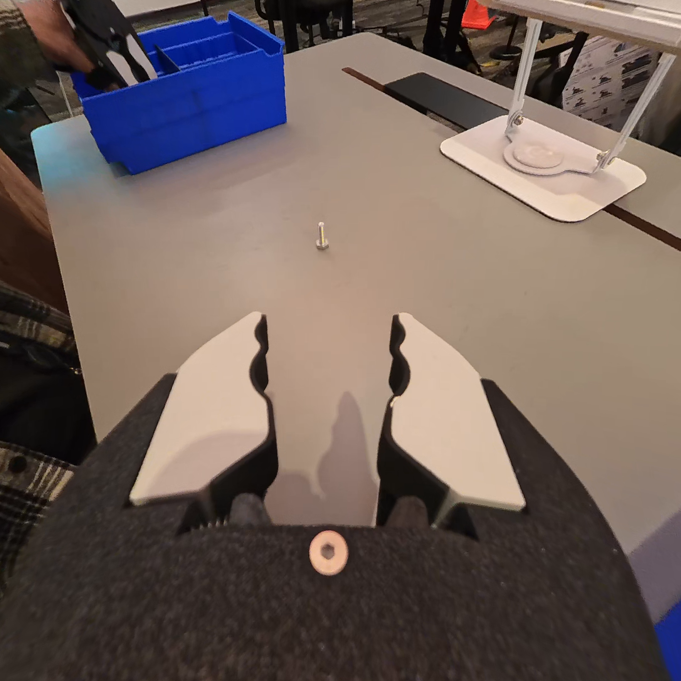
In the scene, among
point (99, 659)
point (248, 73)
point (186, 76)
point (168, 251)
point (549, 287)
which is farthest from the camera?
point (248, 73)

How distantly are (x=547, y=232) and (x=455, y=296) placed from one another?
151mm

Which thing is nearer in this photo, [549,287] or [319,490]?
[319,490]

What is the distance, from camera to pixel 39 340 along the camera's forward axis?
1.012 ft

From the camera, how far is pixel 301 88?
1.947 ft

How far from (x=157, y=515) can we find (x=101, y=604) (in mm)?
15

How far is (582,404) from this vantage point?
25.8 cm

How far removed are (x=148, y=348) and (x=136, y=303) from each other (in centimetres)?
6.6

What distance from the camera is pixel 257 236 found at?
37.8cm

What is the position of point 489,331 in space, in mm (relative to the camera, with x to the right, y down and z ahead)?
(140, -9, 296)

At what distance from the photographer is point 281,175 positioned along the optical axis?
1.451 feet

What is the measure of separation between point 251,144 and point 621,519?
0.61 meters

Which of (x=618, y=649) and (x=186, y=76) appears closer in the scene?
(x=618, y=649)

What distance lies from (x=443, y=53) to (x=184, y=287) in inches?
107.36

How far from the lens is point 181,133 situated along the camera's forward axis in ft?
1.46

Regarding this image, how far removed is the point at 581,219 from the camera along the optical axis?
1.203ft

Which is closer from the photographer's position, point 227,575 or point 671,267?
point 227,575

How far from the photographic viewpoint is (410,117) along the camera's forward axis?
0.52 metres

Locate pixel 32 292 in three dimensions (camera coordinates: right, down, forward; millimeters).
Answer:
(-763, -120, 743)

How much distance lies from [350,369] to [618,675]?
0.24m

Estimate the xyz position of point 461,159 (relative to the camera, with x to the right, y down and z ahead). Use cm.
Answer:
(17.0, -25.5, 44.0)

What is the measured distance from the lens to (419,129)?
0.50 metres

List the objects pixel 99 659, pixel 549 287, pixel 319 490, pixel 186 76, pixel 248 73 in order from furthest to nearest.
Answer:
pixel 248 73 > pixel 186 76 > pixel 549 287 > pixel 319 490 > pixel 99 659
